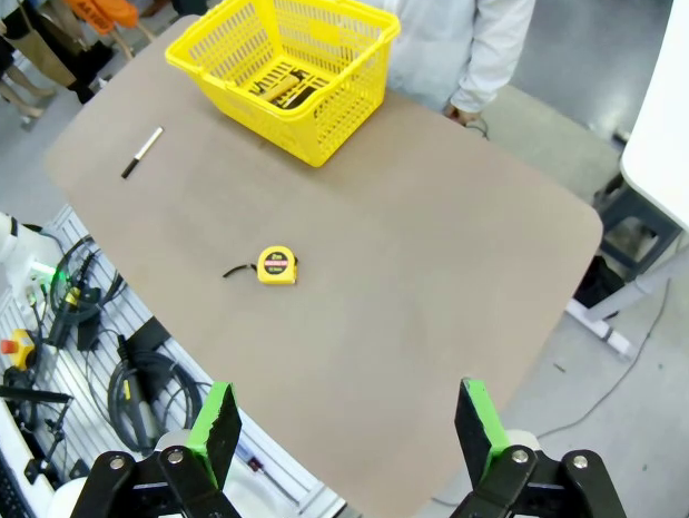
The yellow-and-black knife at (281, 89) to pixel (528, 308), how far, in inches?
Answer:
24.0in
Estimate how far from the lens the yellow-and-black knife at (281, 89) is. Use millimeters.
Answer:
760mm
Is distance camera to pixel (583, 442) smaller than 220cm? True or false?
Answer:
True
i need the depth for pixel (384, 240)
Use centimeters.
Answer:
62.3cm
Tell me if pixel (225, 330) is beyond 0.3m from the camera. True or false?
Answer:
True
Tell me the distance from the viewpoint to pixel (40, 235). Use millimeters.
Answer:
848mm
